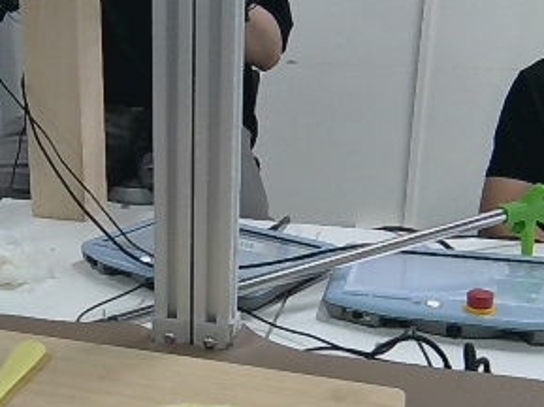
Prompt: Measure how far the spot at (539, 217) and the spot at (388, 44) are from each other.
1. 55.1 in
2. 83.9 in
3. 36.2 in
4. 127.8 in
Response: 1

Prompt: camera to the spot at (95, 374) longer than camera to the spot at (416, 25)?
1. No
2. Yes
Response: 1

Prompt: Am I right that the spot at (16, 219) is closer to the camera than the spot at (179, 10), or not?
1. No
2. Yes
Response: 1

Prompt: What depth would a depth sensor at the camera report for the spot at (539, 217)?
1. 10.2 in
2. 46.9 in
3. 16.9 in
4. 28.2 in
Response: 2

Prompt: I need to know which is nearer the camera, the spot at (388, 44) or the spot at (465, 274).
1. the spot at (388, 44)
2. the spot at (465, 274)
Response: 2

Prompt: How much is the distance from the spot at (16, 219) to the spot at (416, 25)?
1. 25.7 in
2. 38.6 in
3. 17.2 in
4. 57.7 in
Response: 4

Prompt: Report the point-to-point distance between the spot at (465, 274) and the spot at (95, 374).
1. 11.7 in
2. 51.5 in
3. 24.5 in
Response: 3

